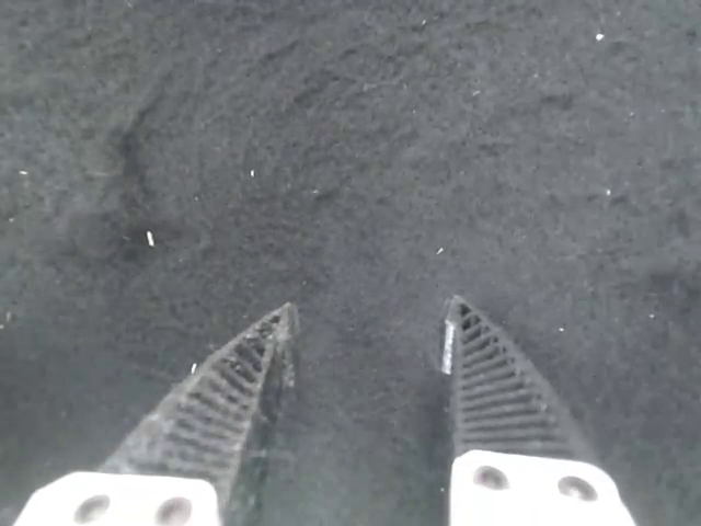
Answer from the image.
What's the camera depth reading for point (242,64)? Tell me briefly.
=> 5.8 inches or so.
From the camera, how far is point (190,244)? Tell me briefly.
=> It's 5.7 inches away.
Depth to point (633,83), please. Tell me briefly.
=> Its depth is about 5.7 inches.
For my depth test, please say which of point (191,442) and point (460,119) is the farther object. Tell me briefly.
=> Point (460,119), I'd say.
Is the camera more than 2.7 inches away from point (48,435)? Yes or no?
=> yes
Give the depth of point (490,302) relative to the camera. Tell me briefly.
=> It's about 5.6 inches away.
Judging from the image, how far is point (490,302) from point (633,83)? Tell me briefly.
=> Close to 3.0 inches.
